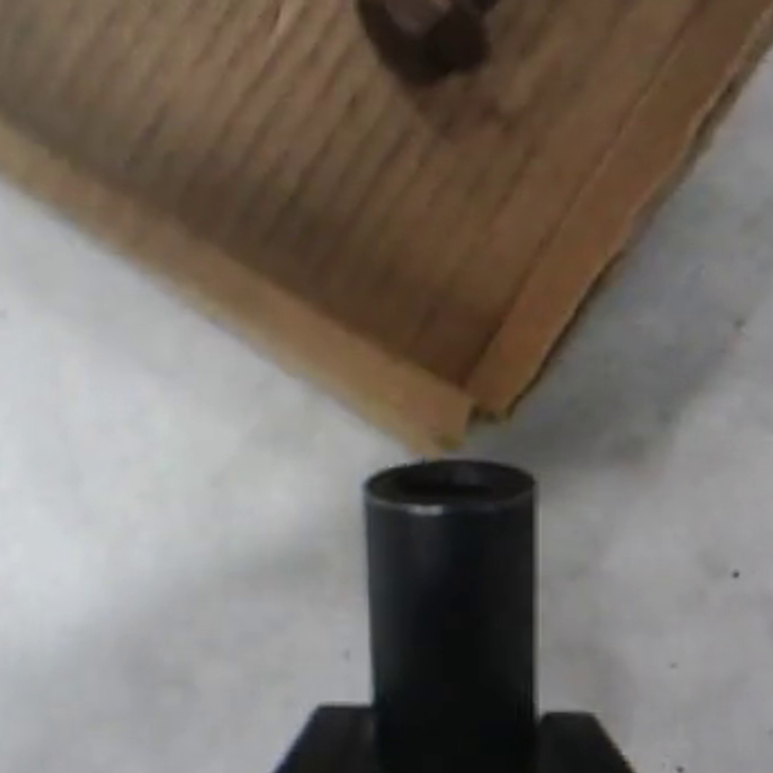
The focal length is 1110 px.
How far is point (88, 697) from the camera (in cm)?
15.6
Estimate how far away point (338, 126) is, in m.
0.16
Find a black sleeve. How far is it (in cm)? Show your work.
Location: (448, 607)
Opposite edges: (371, 638), (533, 638)
Size in the image = 533 − 371 = 162 px
Actual size ≈ 1.7 cm
Depth = focal length × actual size ÷ size in the image = 1110 × 1.7 ÷ 162 = 11.6 cm
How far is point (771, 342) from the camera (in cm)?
16.8
